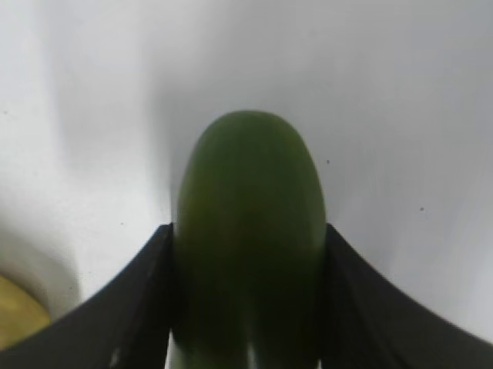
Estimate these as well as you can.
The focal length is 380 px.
In the gripper's frame of reference, is the cucumber at pixel (246, 230) up or down from the jaws' axis, and how much, in inches? Round it.
up: 1

Camera-to-cucumber at pixel (246, 230) range, in inches? Round it.
3

